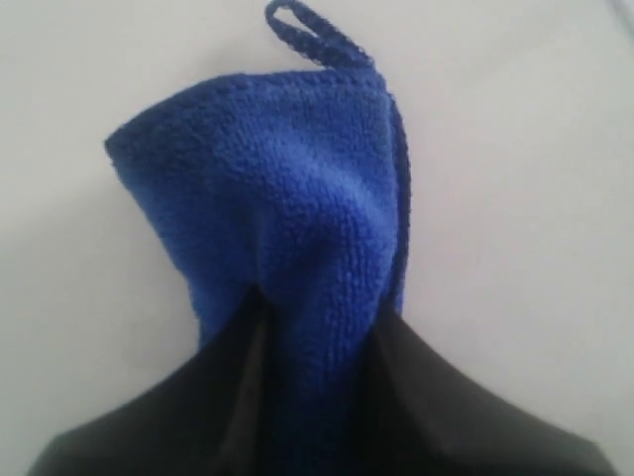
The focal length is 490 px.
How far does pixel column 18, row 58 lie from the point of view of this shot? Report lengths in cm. About 14.2 cm.
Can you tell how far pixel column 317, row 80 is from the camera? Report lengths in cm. About 10.4 cm.
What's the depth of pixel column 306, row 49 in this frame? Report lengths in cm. About 14.4 cm.
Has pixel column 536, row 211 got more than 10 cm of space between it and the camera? Yes.
